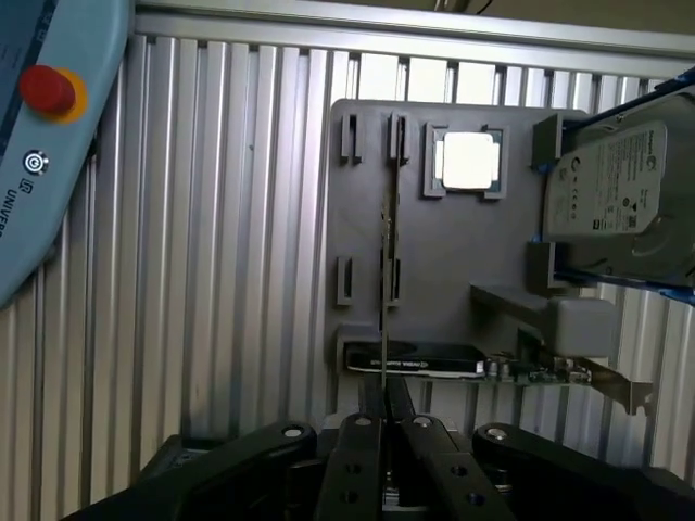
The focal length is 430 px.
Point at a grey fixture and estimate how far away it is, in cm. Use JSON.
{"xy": [433, 261], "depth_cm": 34.2}
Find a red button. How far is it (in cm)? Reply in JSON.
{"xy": [46, 89], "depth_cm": 27.1}
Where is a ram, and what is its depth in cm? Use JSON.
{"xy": [386, 271], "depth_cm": 32.5}
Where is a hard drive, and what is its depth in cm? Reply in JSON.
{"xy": [614, 185], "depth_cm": 25.7}
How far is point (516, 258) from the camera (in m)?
0.34
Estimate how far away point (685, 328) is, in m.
0.36
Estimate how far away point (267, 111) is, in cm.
33.7
